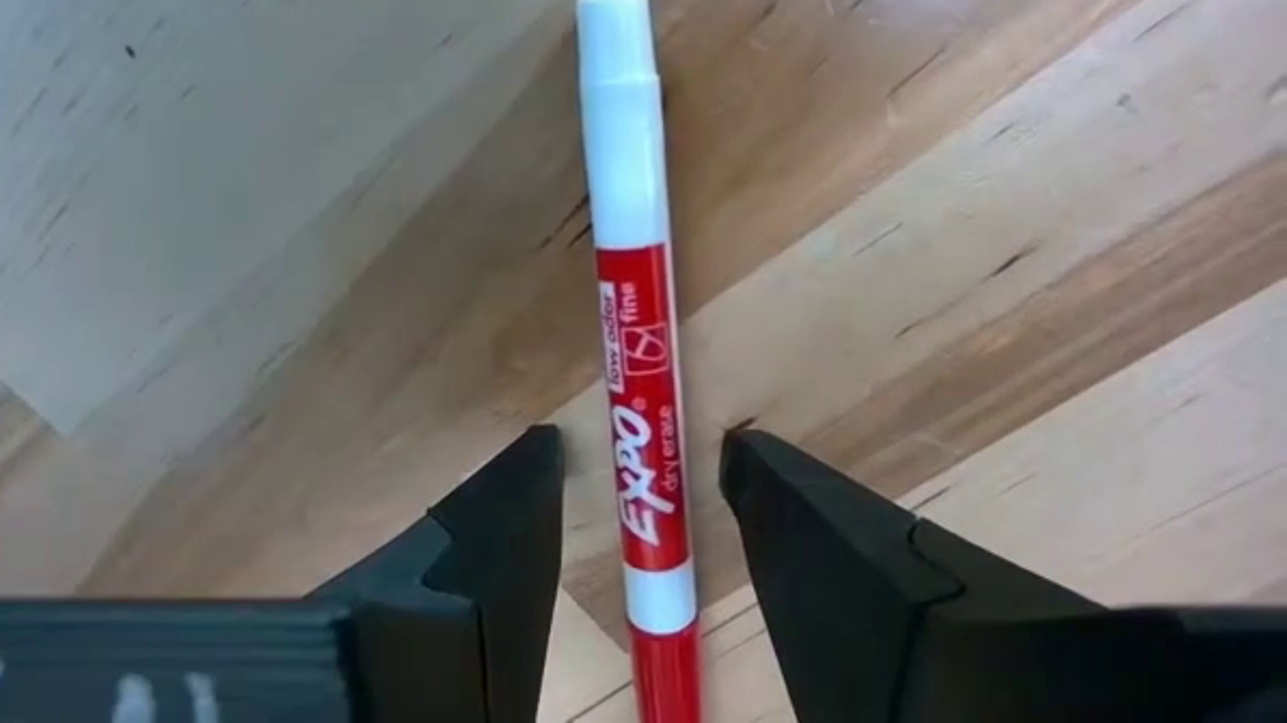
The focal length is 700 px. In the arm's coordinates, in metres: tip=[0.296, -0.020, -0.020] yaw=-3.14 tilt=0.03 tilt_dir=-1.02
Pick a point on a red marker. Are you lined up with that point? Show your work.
Red marker: at (622, 100)
Where the gripper would land: (665, 462)
Error right in the picture ≈ -0.007 m
Error up in the picture ≈ 0.054 m
Picture right, in the arm's axes = (cos(yaw), sin(yaw)) = (cos(-3.14), sin(-3.14)) = (-1.000, -0.002)
Picture up, in the arm's axes = (-sin(yaw), cos(yaw)) = (0.002, -1.000)
Move = error right * picture right + error up * picture up = -0.007 * (-1.000, -0.002) + 0.054 * (0.002, -1.000) = (0.007, -0.054) m
New position = tip + move = (0.296, -0.020) + (0.007, -0.054) = (0.303, -0.074) m
Distance to move = sqrt(0.007^2 + (-0.054)^2) = 0.054 m
Lined up (within 0.02 m)? 0.054 >= 0.02, so no
